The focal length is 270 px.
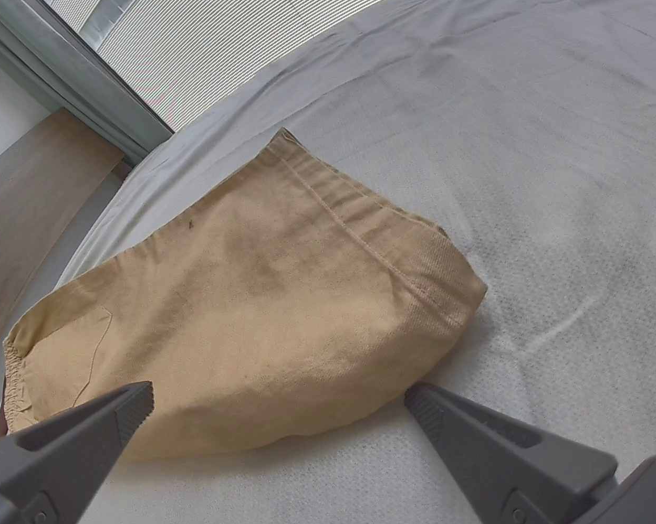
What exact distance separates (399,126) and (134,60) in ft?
4.007

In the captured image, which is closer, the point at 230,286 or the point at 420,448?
the point at 420,448

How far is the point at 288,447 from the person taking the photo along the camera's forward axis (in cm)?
10.7

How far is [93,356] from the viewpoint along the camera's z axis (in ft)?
0.598

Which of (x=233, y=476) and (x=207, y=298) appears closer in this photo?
(x=233, y=476)

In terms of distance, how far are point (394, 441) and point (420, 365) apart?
0.031 metres

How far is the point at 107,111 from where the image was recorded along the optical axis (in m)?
0.797

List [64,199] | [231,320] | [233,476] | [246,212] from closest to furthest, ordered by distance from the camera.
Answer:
1. [233,476]
2. [231,320]
3. [246,212]
4. [64,199]

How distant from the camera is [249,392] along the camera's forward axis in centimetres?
9.7

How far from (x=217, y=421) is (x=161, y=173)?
0.643 metres

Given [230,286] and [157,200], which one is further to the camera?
[157,200]

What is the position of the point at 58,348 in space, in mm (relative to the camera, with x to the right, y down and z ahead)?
(-282, 99, 196)

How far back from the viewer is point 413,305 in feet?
0.300

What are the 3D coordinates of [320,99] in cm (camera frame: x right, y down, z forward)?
(-0.3, -19.7, 30.2)

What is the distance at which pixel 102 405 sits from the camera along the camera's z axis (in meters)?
0.056

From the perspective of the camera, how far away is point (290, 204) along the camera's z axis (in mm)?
189

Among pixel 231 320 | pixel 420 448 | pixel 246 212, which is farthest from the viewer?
pixel 246 212

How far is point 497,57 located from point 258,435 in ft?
1.029

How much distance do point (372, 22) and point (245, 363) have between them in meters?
0.648

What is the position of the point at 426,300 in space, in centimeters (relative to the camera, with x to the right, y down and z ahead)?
(3.3, 1.3, 9.1)

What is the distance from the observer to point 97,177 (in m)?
0.855

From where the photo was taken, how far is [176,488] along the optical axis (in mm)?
113

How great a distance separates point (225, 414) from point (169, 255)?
0.634 ft
